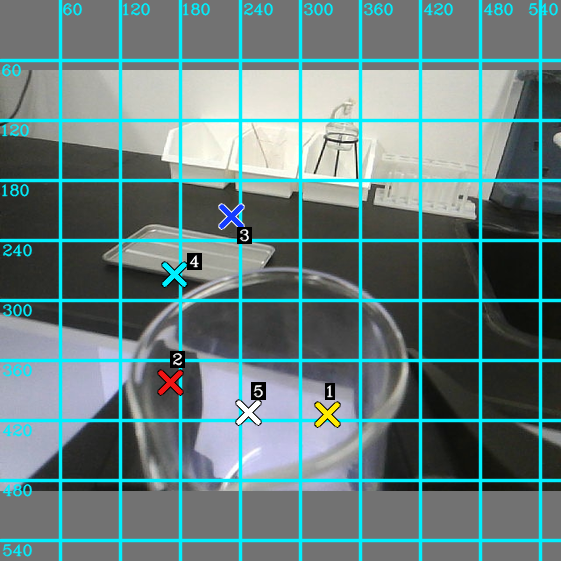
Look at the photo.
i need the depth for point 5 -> About 108 millimetres.
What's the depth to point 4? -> 631 millimetres.
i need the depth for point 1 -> That's 105 millimetres.
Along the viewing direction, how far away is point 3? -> Roughly 863 millimetres from the viewpoint.
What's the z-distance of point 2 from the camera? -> It's about 99 millimetres away.
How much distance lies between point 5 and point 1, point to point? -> Roughly 19 millimetres in a straight line.
